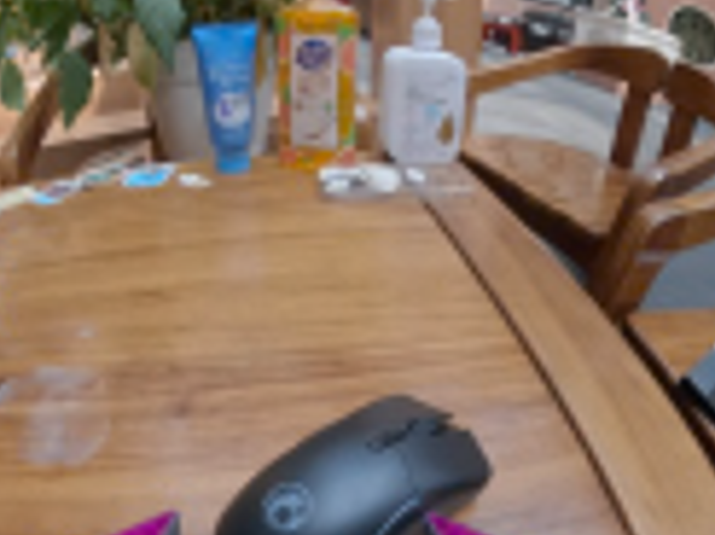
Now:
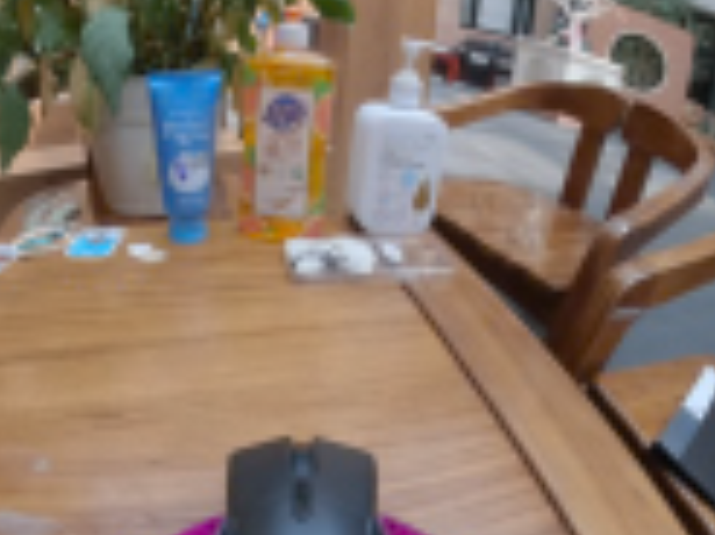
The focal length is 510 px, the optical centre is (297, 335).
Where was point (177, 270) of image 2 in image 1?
[221, 193]
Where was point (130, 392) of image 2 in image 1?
[169, 279]
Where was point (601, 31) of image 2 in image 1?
[659, 4]
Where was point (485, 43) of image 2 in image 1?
[545, 14]
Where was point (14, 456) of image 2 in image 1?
[63, 328]
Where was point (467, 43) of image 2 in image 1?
[528, 14]
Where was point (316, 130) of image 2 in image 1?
[344, 70]
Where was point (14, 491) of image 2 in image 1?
[60, 352]
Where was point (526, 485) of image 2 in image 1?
[519, 361]
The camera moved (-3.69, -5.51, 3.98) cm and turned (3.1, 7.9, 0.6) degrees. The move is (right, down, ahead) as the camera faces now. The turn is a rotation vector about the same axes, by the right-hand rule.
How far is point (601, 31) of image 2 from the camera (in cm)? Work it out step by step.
In image 1: (659, 4)
Lens distortion: too large to triangulate
Depth by eye ≈ 516.9 cm
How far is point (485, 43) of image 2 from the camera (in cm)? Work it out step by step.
In image 1: (545, 14)
Lens distortion: too large to triangulate
Depth by eye ≈ 585.9 cm
